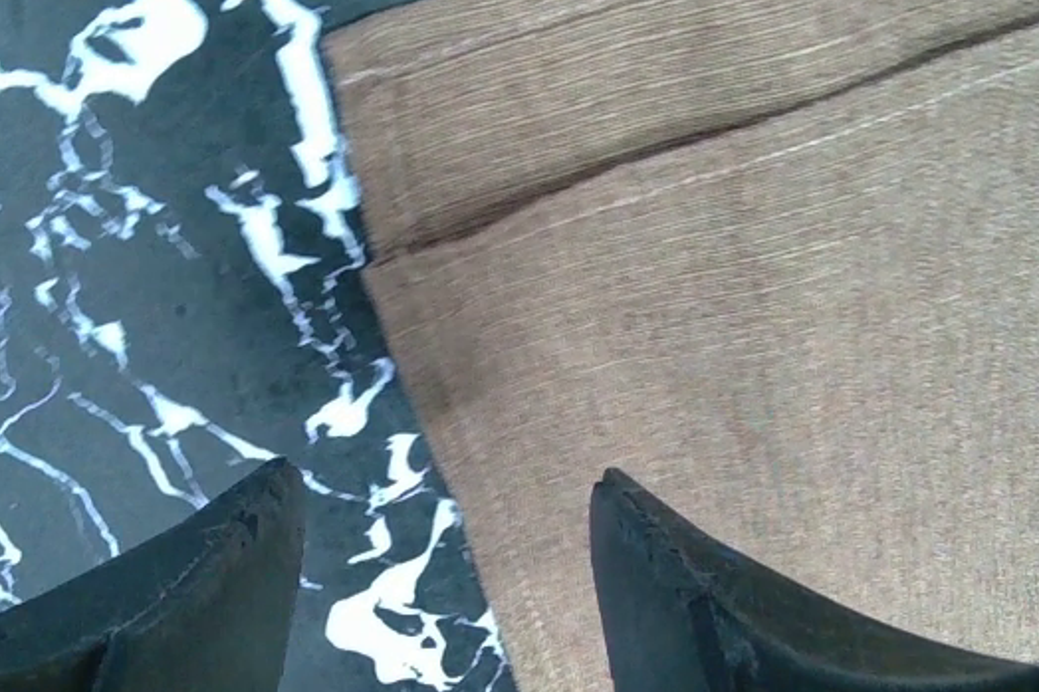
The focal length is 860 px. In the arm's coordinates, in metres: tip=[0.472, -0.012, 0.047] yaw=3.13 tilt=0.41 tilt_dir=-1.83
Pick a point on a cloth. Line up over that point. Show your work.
Cloth: pixel (837, 167)
Going straight down, the gripper lands at: (428, 396)
Offset right in the image: about 0.077 m
Offset up in the image: about 0.046 m
Image right, in the arm's axes = (cos(yaw), sin(yaw)) = (cos(3.13), sin(3.13)) = (-1.000, 0.012)
Image up, in the arm's axes = (-sin(yaw), cos(yaw)) = (-0.012, -1.000)
Move = offset right * image right + offset up * image up = 0.077 * (-1.000, 0.012) + 0.046 * (-0.012, -1.000) = (-0.078, -0.045) m
Goal = tip + move = (0.472, -0.012) + (-0.078, -0.045) = (0.394, -0.057) m
Length of the move = sqrt((-0.078)^2 + (-0.045)^2) = 0.090 m
Lined up to begin with (within 0.02 m)? 0.090 >= 0.02, so no
